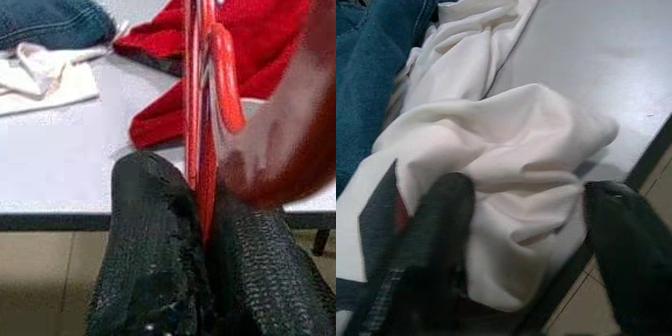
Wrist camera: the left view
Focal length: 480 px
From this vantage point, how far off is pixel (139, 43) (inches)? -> 19.0 in
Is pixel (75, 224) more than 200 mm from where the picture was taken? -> Yes
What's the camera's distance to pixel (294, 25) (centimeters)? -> 37.5 cm
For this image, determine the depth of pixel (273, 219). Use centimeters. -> 7.0 cm
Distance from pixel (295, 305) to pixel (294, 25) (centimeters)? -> 35.2 cm
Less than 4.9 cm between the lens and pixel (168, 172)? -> No
